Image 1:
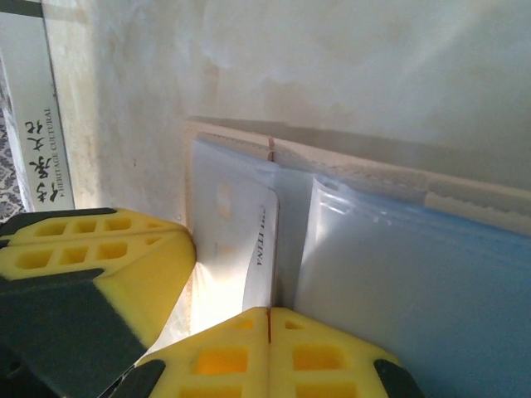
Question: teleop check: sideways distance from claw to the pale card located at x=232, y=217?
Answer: left: 1.3 cm

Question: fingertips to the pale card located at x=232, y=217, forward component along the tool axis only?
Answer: approx. 3.8 cm

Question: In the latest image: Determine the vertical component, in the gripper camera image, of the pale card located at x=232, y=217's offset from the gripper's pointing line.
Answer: up: 1.5 cm

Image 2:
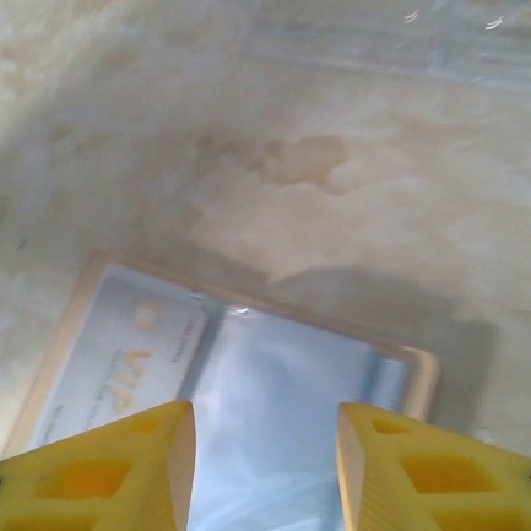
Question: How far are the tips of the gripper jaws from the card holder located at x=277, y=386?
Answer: approx. 8.8 cm

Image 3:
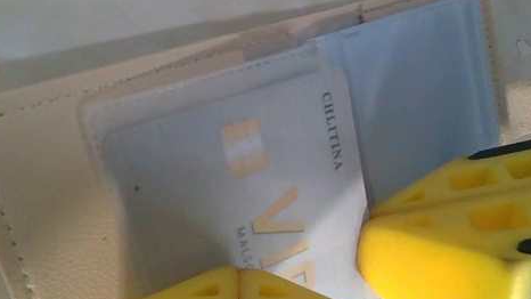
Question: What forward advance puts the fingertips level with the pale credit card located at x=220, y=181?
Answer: approx. 1.2 cm

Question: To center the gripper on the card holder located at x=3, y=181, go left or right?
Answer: left

